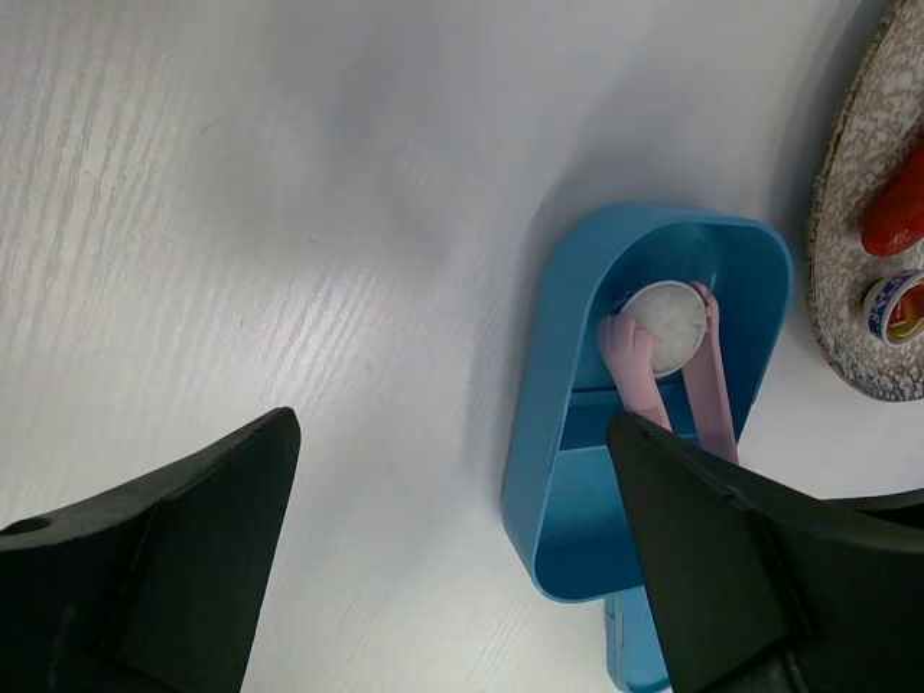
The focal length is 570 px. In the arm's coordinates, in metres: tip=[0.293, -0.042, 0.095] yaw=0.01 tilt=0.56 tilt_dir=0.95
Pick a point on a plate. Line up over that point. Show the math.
Plate: pixel (852, 202)
Where the gripper would land: (384, 317)
Offset right in the picture ≈ 0.232 m
Offset up in the picture ≈ 0.036 m
Picture right, in the arm's axes = (cos(yaw), sin(yaw)) = (cos(0.01), sin(0.01)) = (1.000, 0.010)
Picture up, in the arm's axes = (-sin(yaw), cos(yaw)) = (-0.010, 1.000)
Move = offset right · picture right + offset up · picture up = 0.232 · (1.000, 0.010) + 0.036 · (-0.010, 1.000) = (0.232, 0.038) m
New position = tip + move = (0.293, -0.042) + (0.232, 0.038) = (0.525, -0.004) m
Distance to move = √(0.232² + 0.038²) = 0.235 m
Lined up already (within 0.02 m)? 0.235 ≥ 0.02, so no
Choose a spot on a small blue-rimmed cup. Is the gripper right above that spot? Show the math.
Small blue-rimmed cup: pixel (891, 302)
Where the gripper would land: (384, 317)
Offset right in the picture ≈ 0.256 m
Offset up in the picture ≈ -0.012 m, ignoring height (the point only appears above the landing spot because of the viewpoint)
Picture right, in the arm's axes = (cos(yaw), sin(yaw)) = (cos(0.01), sin(0.01)) = (1.000, 0.010)
Picture up, in the arm's axes = (-sin(yaw), cos(yaw)) = (-0.010, 1.000)
Move = offset right · picture right + offset up · picture up = 0.256 · (1.000, 0.010) + (-0.012) · (-0.010, 1.000) = (0.256, -0.009) m
New position = tip + move = (0.293, -0.042) + (0.256, -0.009) = (0.549, -0.051) m
Distance to move = √(0.256² + (-0.009)²) = 0.256 m
Lined up (within 0.02 m)? 0.256 ≥ 0.02, so no
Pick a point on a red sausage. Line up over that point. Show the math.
Red sausage: pixel (898, 218)
Where the gripper would land: (384, 317)
Offset right in the picture ≈ 0.241 m
Offset up in the picture ≈ 0.031 m
Picture right, in the arm's axes = (cos(yaw), sin(yaw)) = (cos(0.01), sin(0.01)) = (1.000, 0.010)
Picture up, in the arm's axes = (-sin(yaw), cos(yaw)) = (-0.010, 1.000)
Move = offset right · picture right + offset up · picture up = 0.241 · (1.000, 0.010) + 0.031 · (-0.010, 1.000) = (0.241, 0.033) m
New position = tip + move = (0.293, -0.042) + (0.241, 0.033) = (0.534, -0.009) m
Distance to move = √(0.241² + 0.033²) = 0.243 m
Lined up already (within 0.02 m)? 0.243 ≥ 0.02, so no
